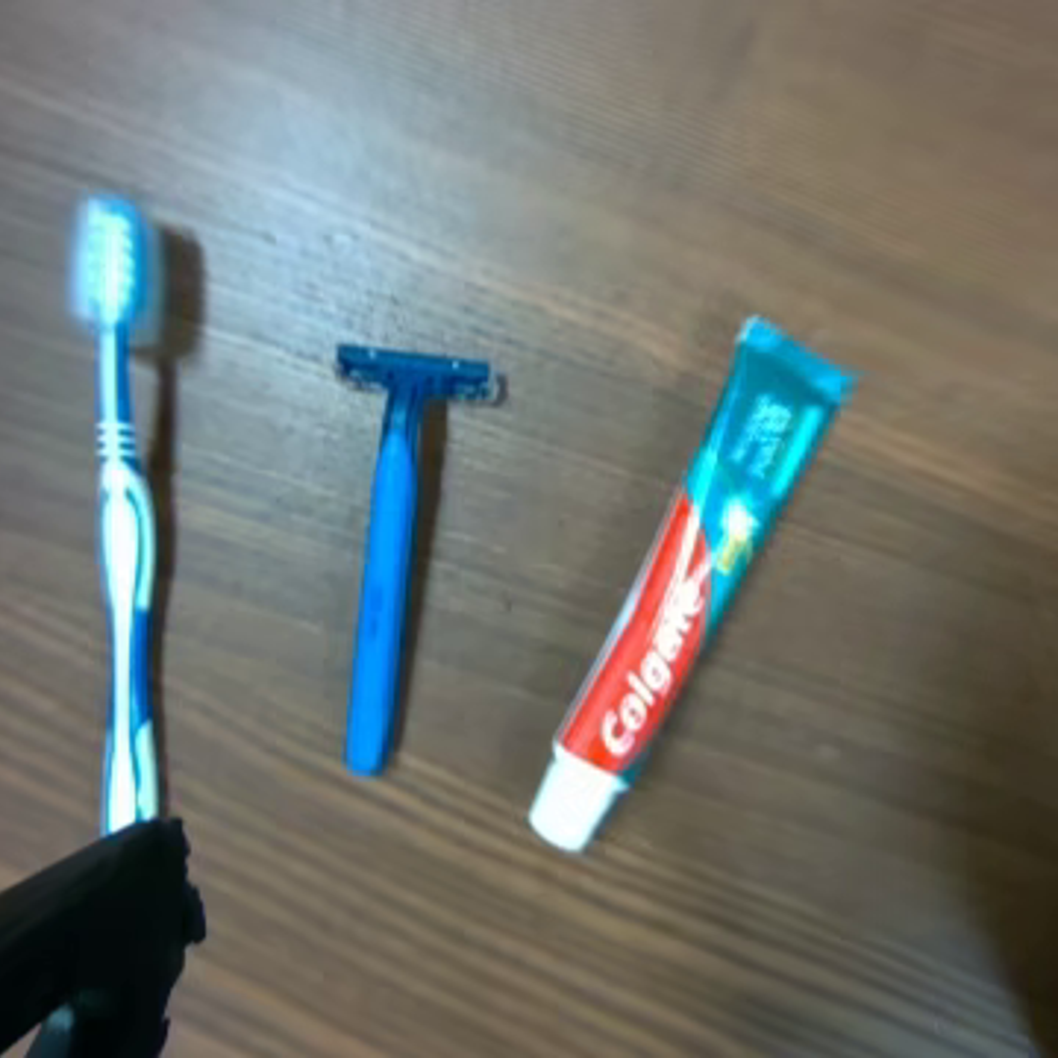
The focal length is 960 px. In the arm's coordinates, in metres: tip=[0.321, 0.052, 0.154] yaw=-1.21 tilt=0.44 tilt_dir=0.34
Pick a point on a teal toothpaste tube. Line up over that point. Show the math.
Teal toothpaste tube: pixel (786, 386)
Spot straight below the gripper: (644, 654)
Error right in the image ≈ 0.037 m
Error up in the image ≈ 0.069 m
Image right, in the arm's axes = (cos(yaw), sin(yaw)) = (cos(-1.21), sin(-1.21)) = (0.353, -0.936)
Image up, in the arm's axes = (-sin(yaw), cos(yaw)) = (0.936, 0.353)
Move = error right × image right + error up × image up = 0.037 × (0.353, -0.936) + 0.069 × (0.936, 0.353) = (0.078, -0.010) m
New position = tip + move = (0.321, 0.052) + (0.078, -0.010) = (0.399, 0.042) m
Distance to move = √(0.078² + (-0.010)²) = 0.079 m
Already lined up (within 0.02 m)? 0.079 ≥ 0.02, so no
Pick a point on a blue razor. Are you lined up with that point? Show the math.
Blue razor: pixel (421, 380)
Spot straight below the gripper: (644, 654)
Error right in the image ≈ -0.058 m
Error up in the image ≈ 0.069 m
Image right, in the arm's axes = (cos(yaw), sin(yaw)) = (cos(-1.21), sin(-1.21)) = (0.353, -0.936)
Image up, in the arm's axes = (-sin(yaw), cos(yaw)) = (0.936, 0.353)
Move = error right × image right + error up × image up = -0.058 × (0.353, -0.936) + 0.069 × (0.936, 0.353) = (0.044, 0.079) m
New position = tip + move = (0.321, 0.052) + (0.044, 0.079) = (0.365, 0.131) m
Distance to move = √(0.044² + 0.079²) = 0.090 m
Lined up (within 0.02 m)? 0.090 ≥ 0.02, so no
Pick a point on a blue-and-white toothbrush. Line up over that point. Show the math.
Blue-and-white toothbrush: pixel (113, 248)
Spot straight below the gripper: (644, 654)
Error right in the image ≈ -0.136 m
Error up in the image ≈ 0.102 m
Image right, in the arm's axes = (cos(yaw), sin(yaw)) = (cos(-1.21), sin(-1.21)) = (0.353, -0.936)
Image up, in the arm's axes = (-sin(yaw), cos(yaw)) = (0.936, 0.353)
Move = error right × image right + error up × image up = -0.136 × (0.353, -0.936) + 0.102 × (0.936, 0.353) = (0.047, 0.163) m
New position = tip + move = (0.321, 0.052) + (0.047, 0.163) = (0.368, 0.215) m
Distance to move = √(0.047² + 0.163²) = 0.170 m
Already lined up (within 0.02 m)? 0.170 ≥ 0.02, so no
